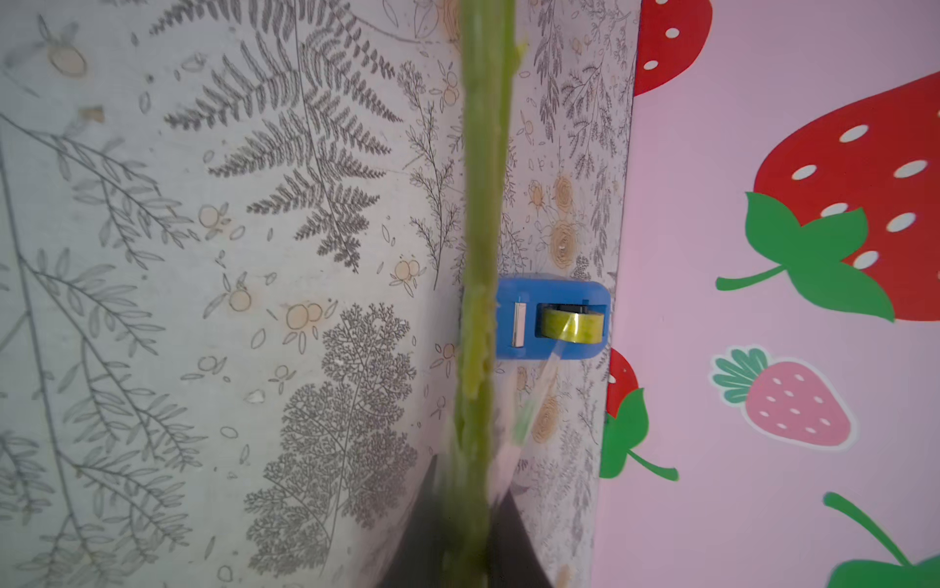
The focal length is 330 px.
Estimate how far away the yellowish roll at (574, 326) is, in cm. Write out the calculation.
Physical size ≈ 4.2 cm
Opposite edges: (541, 323), (602, 329)
Apparent size = √((602 - 541)² + (329 - 323)²) = 61 px
Depth = focal length · physical size / apparent size = 330 · 4.2 / 61 = 22.7 cm
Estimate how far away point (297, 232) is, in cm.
15.6
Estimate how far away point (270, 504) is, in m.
0.16
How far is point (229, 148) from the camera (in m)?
0.14
